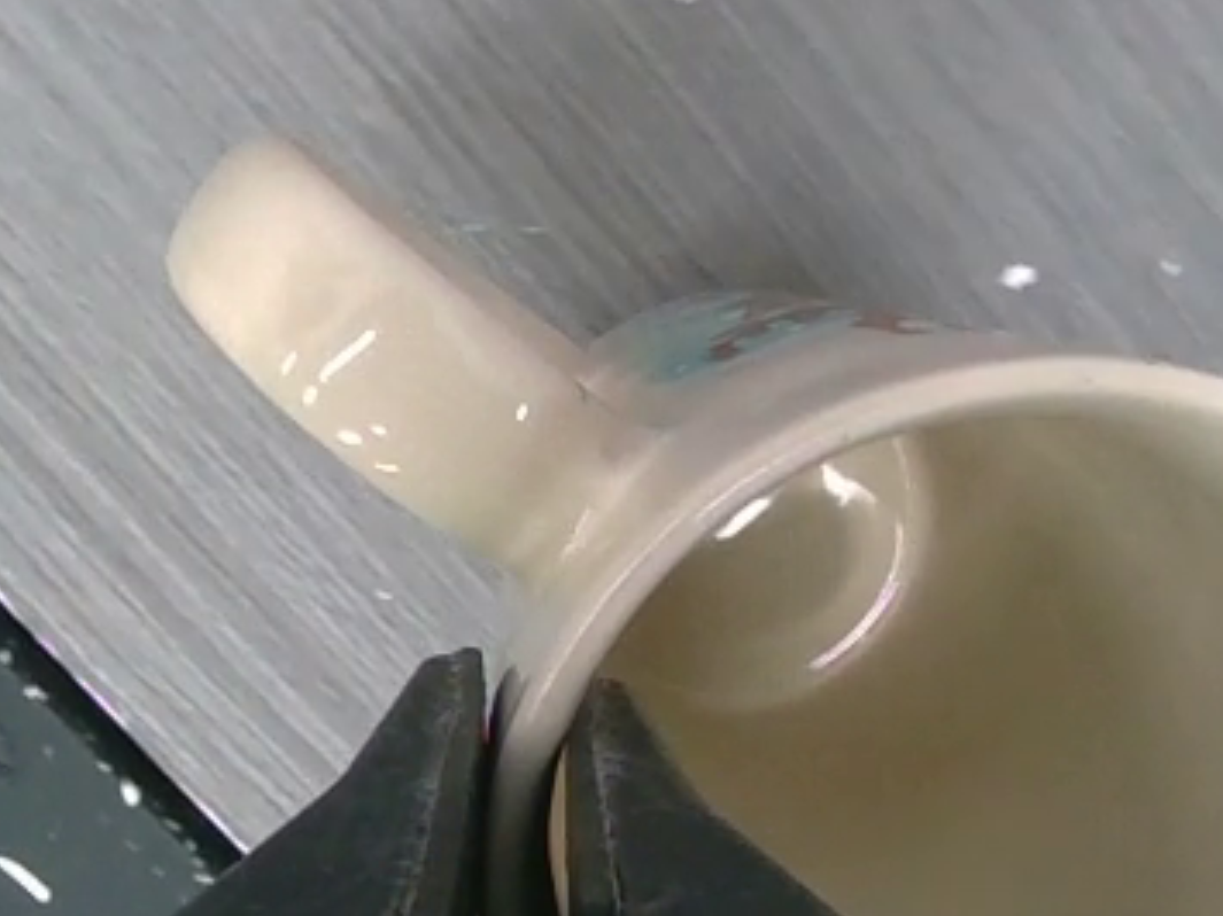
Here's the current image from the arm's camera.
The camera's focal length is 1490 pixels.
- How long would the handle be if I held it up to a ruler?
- It's 4.7 centimetres long.
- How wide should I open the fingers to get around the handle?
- Maybe 2.0 centimetres.
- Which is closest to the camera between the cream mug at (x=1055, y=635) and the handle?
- The handle is nearer the lens.
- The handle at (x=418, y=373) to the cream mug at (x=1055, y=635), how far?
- approx 10.1 centimetres
